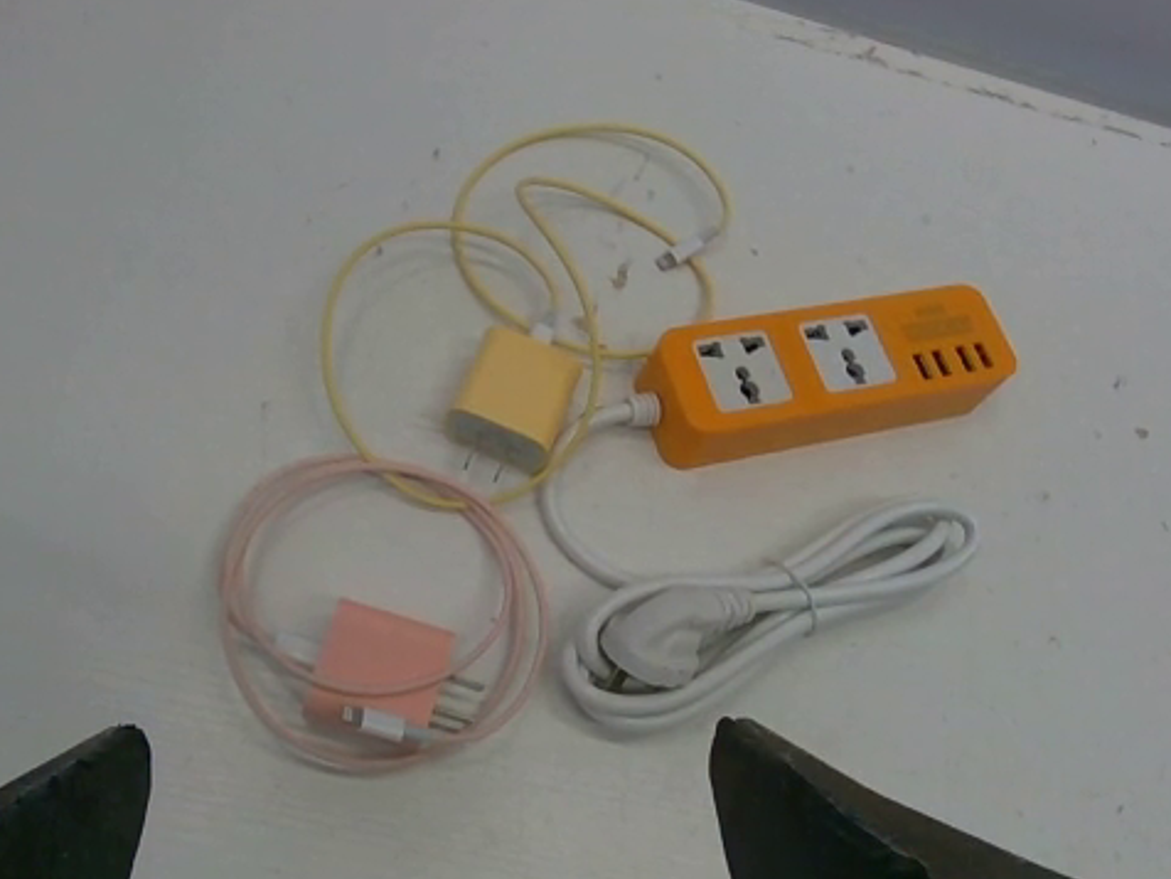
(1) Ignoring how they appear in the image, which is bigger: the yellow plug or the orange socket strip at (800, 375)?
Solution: the orange socket strip
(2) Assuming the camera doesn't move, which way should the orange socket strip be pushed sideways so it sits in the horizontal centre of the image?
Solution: left
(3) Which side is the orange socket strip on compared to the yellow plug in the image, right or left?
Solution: right
